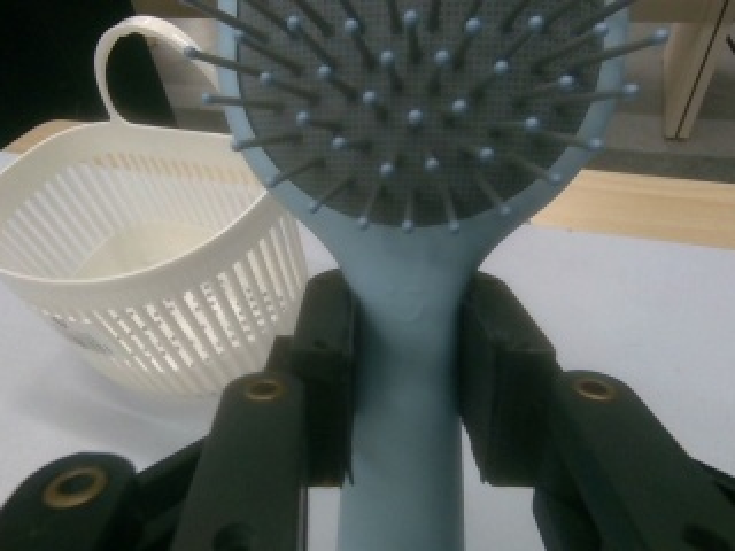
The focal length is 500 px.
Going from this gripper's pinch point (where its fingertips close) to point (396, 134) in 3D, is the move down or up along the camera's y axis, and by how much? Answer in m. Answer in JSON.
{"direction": "up", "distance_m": 0.029}

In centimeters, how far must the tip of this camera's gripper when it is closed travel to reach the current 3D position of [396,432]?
3.2

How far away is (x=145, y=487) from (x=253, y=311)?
0.601ft

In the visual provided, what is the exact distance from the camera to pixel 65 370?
0.294 m

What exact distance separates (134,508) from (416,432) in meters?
0.047

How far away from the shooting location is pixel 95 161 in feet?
0.974

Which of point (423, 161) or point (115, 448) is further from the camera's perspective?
point (115, 448)

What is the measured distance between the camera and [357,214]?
0.086 metres

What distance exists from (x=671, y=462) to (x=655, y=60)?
2.238 meters

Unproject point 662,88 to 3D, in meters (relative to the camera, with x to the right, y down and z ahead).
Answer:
(1.019, -0.647, 1.731)

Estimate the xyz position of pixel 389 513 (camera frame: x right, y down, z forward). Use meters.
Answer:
(0.004, 0.042, 0.088)

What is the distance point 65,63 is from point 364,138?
1632 millimetres

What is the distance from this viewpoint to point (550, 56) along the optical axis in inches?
2.92

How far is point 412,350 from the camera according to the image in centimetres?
8.9

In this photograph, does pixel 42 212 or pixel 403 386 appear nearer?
pixel 403 386

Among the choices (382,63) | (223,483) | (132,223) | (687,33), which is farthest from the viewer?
(687,33)

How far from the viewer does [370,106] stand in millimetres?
80

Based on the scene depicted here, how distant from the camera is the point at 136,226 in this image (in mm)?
325

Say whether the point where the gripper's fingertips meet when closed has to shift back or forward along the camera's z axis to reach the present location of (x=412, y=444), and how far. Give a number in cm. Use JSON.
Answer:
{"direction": "back", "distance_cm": 2.4}

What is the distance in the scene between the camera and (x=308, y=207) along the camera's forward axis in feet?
0.283

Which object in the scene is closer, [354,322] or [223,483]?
[223,483]

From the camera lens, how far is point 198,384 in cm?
26.0

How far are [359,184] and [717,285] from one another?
11.05 inches

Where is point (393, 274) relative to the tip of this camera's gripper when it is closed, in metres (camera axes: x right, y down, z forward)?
(-0.002, -0.007, -0.025)

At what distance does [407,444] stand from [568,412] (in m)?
0.032

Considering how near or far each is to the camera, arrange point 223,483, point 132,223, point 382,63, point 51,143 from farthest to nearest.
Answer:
point 132,223 → point 51,143 → point 382,63 → point 223,483

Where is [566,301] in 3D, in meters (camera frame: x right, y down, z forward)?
(0.113, 0.015, 0.287)
